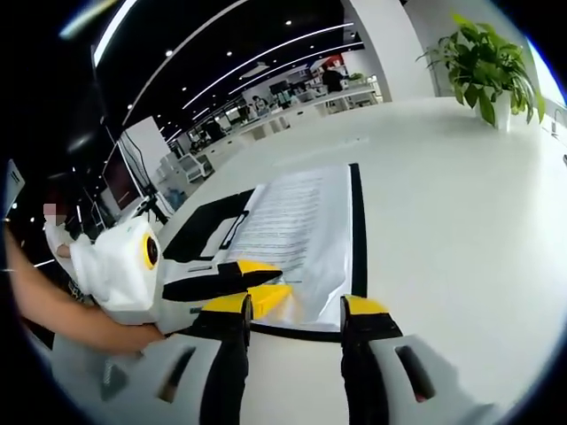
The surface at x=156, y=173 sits 3.326 m from the camera.
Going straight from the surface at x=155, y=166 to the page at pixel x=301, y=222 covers 4.500 m.
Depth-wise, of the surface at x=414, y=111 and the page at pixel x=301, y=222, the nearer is the page at pixel x=301, y=222.
